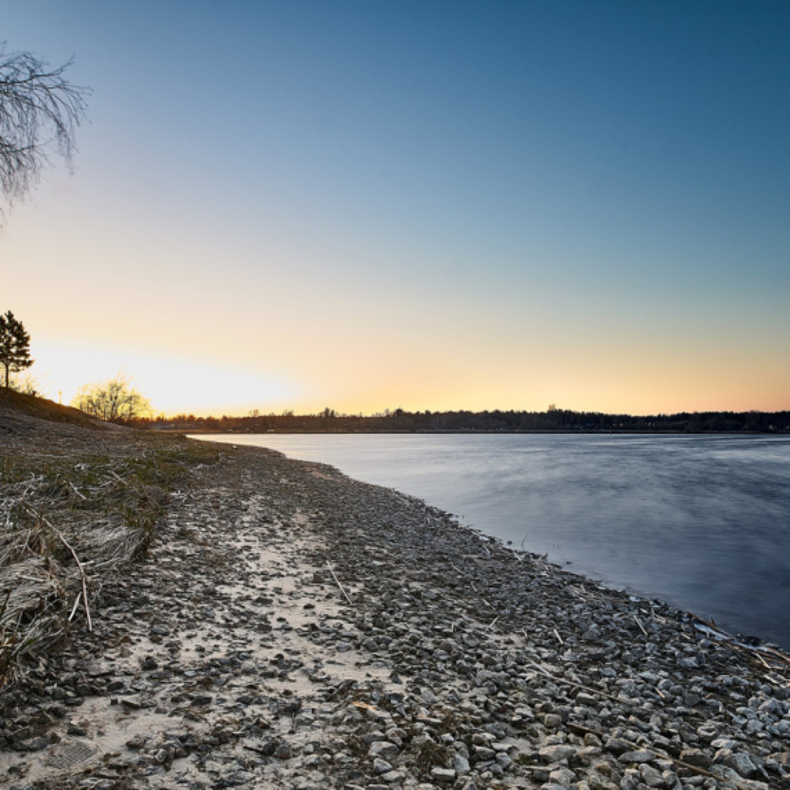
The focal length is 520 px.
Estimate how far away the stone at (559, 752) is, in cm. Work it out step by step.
Endpoints: (539, 756), (576, 748)
Real span ≈ 32.3 cm
Span in pixels = sqrt((576 - 539)^2 + (756 - 748)^2) = 38 px
Distance = focal length * real span / span in pixels = 520 * 32.3 / 38 = 442.0 cm
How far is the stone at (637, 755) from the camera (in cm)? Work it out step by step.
Endpoints: (618, 760), (655, 753)
Real span ≈ 32.1 cm
Span in pixels = sqrt((655 - 618)^2 + (760 - 753)^2) = 38 px
Distance = focal length * real span / span in pixels = 520 * 32.1 / 38 = 439.3 cm
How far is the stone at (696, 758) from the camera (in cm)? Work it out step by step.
Endpoints: (681, 752), (712, 762)
Real span ≈ 29.1 cm
Span in pixels = sqrt((712 - 681)^2 + (762 - 752)^2) = 33 px
Distance = focal length * real span / span in pixels = 520 * 29.1 / 33 = 458.5 cm
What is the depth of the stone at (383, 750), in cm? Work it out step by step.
Endpoints: (368, 748), (399, 751)
Real span ≈ 25.1 cm
Span in pixels = sqrt((399 - 368)^2 + (751 - 748)^2) = 31 px
Distance = focal length * real span / span in pixels = 520 * 25.1 / 31 = 421.0 cm
